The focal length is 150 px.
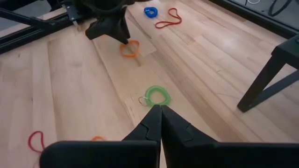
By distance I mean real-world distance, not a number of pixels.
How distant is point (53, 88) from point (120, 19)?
230 mm

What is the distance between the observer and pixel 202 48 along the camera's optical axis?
1.192 feet

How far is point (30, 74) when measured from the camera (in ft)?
1.34

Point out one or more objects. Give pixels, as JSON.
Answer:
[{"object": "green coiled ring", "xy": [156, 95]}]

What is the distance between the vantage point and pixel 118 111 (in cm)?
29.7

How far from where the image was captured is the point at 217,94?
28.4cm

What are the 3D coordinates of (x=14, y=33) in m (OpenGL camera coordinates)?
(-0.467, 0.180, -0.523)

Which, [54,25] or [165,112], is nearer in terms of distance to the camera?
[165,112]

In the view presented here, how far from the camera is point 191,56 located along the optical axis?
1.158 ft

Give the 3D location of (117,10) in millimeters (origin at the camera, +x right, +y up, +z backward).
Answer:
(-70, 169, -343)

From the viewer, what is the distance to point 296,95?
258 mm

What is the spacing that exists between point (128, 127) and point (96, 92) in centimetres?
11.5

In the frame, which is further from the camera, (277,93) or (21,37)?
(21,37)

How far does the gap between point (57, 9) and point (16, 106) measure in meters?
0.48

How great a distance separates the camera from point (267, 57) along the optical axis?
0.32 m

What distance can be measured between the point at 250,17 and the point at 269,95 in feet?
0.79

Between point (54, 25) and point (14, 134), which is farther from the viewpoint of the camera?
point (54, 25)

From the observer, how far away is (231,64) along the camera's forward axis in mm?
320
